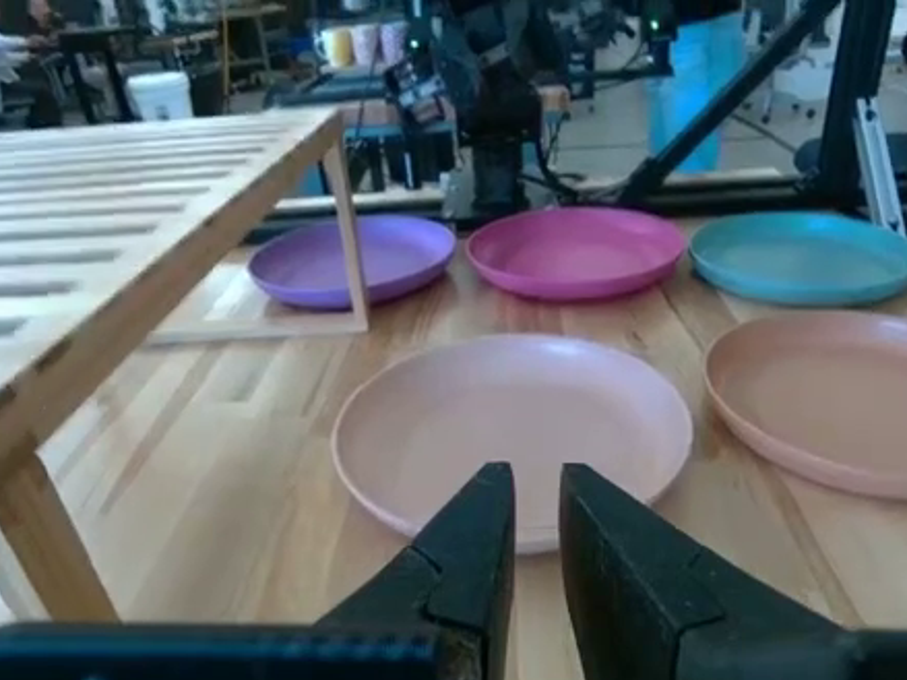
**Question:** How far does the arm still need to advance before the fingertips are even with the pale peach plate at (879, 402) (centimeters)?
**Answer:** 27.7 cm

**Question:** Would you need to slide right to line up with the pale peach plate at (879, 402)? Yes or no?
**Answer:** yes

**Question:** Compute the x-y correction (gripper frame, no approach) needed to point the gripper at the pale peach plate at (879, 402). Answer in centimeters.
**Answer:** 22.9 cm right, then 9.6 cm down

